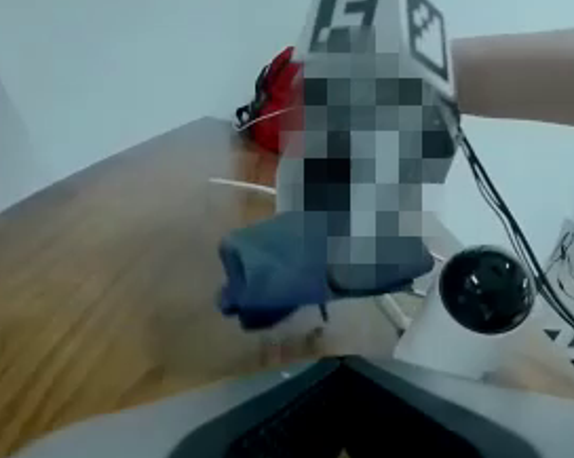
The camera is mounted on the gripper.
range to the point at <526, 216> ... 109 cm
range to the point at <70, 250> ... 26 cm
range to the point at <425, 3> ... 15 cm
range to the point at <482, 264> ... 18 cm
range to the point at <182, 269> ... 28 cm
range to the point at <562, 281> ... 117 cm
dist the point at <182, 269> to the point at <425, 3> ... 28 cm
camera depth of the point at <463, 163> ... 101 cm
